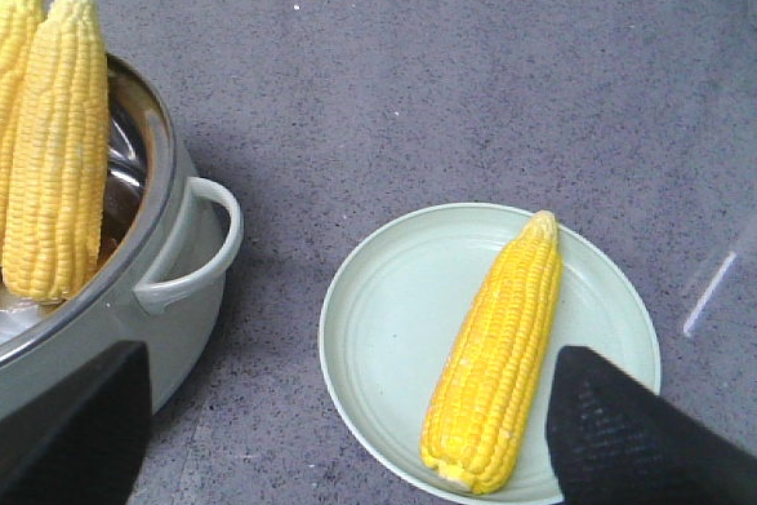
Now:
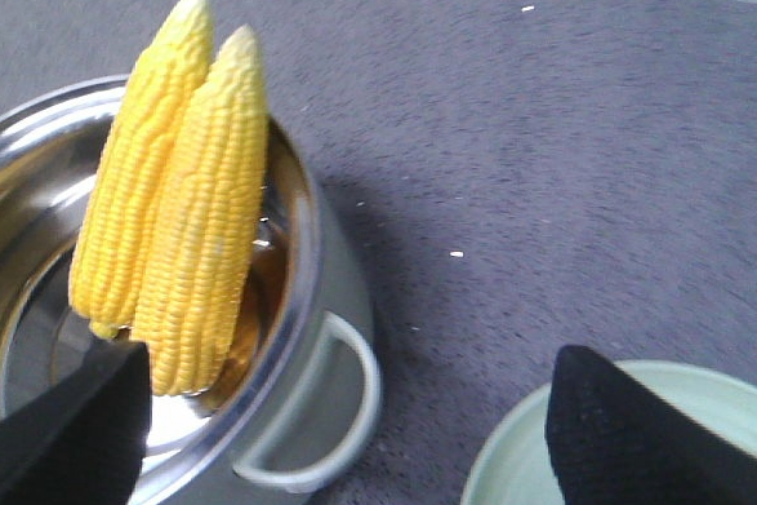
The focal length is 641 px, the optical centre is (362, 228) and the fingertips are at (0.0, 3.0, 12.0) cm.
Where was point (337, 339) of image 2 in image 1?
[199, 196]
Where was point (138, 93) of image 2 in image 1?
out of view
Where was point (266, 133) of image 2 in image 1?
[106, 58]
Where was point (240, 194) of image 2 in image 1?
[92, 106]
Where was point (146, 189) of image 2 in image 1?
out of view
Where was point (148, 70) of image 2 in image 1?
out of view
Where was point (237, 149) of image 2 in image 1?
[85, 66]
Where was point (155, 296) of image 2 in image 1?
[25, 205]
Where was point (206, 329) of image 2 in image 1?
[78, 229]
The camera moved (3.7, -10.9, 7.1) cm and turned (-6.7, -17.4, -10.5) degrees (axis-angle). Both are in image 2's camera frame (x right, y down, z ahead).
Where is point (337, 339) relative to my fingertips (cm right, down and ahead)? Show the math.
In image 1: (199, 196)
Lens distortion: small
Corrected for the turn = (199, 196) rotated by (6.7, 17.4, 10.5) degrees = (411, 111)
Disparity in y = 111 - 339 = -228 px
Pixels from centre = 111 - 228 = -117 px
Depth = (focal length × move down - pixels from centre × move ahead) / disparity = (641 × (-10.9) - (-117) × 7.1) / (-228) = (-6986.9 - (-830.7)) / (-228) = -6156.2 / (-228) = 27.0 cm
Right of the camera = (x - centre x) × depth / focal length = (337 - 362) × 27.0 / 641 = -1.1 cm
Down from the camera = (y - centre y) × depth / focal length = (339 - 228) × 27.0 / 641 = 4.7 cm
Offset = (right, down, depth) - fingertips = (-1.1, 4.7, 27.0) - (0.0, 3.0, 12.0) = (-1.1, 1.7, 15.0) cm
If I closed now, would that point be between the fingertips? no
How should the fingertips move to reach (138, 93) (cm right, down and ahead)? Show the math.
In image 1: out of view, so can't triangulate
Depth ≈ 30.7 cm
Right of the camera = (x - centre x) × depth / focal length = (138 - 362) × 30.7 / 641 = -10.7 cm
Down from the camera = (y - centre y) × depth / focal length = (93 - 228) × 30.7 / 641 = -6.5 cm
Offset = (right, down, depth) - fingertips = (-10.7, -6.5, 30.7) - (0.0, 3.0, 12.0) = (-10.7, -9.5, 18.7) cm
If I closed now, would that point be between the fingertips? no
